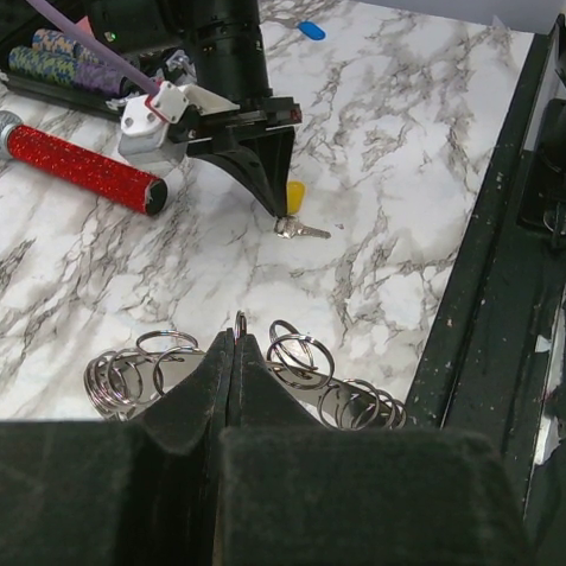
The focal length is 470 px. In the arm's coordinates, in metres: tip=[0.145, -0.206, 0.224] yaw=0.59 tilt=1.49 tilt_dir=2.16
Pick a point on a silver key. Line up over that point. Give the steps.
Silver key: at (290, 227)
Spot straight below the gripper: (271, 489)
Offset right in the image: about 0.023 m
Offset up in the image: about 0.235 m
Image right, in the arm's axes = (cos(yaw), sin(yaw)) = (cos(0.59), sin(0.59)) = (0.831, 0.556)
Image up, in the arm's axes = (-sin(yaw), cos(yaw)) = (-0.556, 0.831)
Move = offset right * image right + offset up * image up = 0.023 * (0.831, 0.556) + 0.235 * (-0.556, 0.831) = (-0.112, 0.208) m
Target = tip + move = (0.145, -0.206) + (-0.112, 0.208) = (0.033, 0.002) m
Distance to move = sqrt((-0.112)^2 + 0.208^2) = 0.236 m
Lined up before the move (within 0.02 m)? 0.236 >= 0.02, so no
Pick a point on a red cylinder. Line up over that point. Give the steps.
Red cylinder: at (115, 180)
Spot straight below the gripper: (271, 489)
Offset right in the image: about -0.144 m
Offset up in the image: about 0.274 m
Image right, in the arm's axes = (cos(yaw), sin(yaw)) = (cos(0.59), sin(0.59)) = (0.831, 0.556)
Image up, in the arm's axes = (-sin(yaw), cos(yaw)) = (-0.556, 0.831)
Move = offset right * image right + offset up * image up = -0.144 * (0.831, 0.556) + 0.274 * (-0.556, 0.831) = (-0.272, 0.148) m
Target = tip + move = (0.145, -0.206) + (-0.272, 0.148) = (-0.127, -0.058) m
Distance to move = sqrt((-0.272)^2 + 0.148^2) = 0.310 m
Lined up before the move (within 0.02 m)? 0.310 >= 0.02, so no
